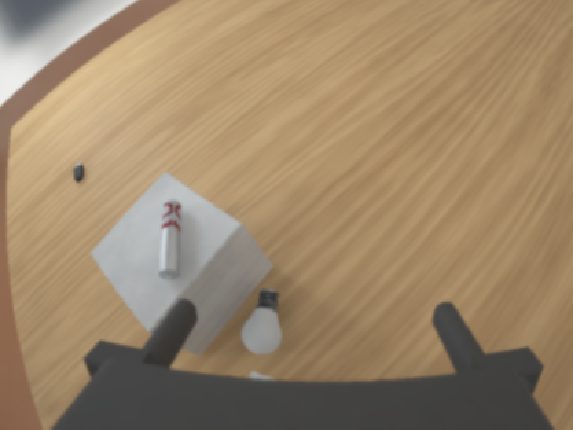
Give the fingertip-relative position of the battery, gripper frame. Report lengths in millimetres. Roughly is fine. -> 73 mm left, then 16 mm up, then 38 mm forward.
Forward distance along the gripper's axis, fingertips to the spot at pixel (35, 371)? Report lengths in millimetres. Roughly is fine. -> 35 mm.
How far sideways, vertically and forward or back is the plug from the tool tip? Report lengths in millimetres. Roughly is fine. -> 260 mm left, then 27 mm up, then 190 mm forward.
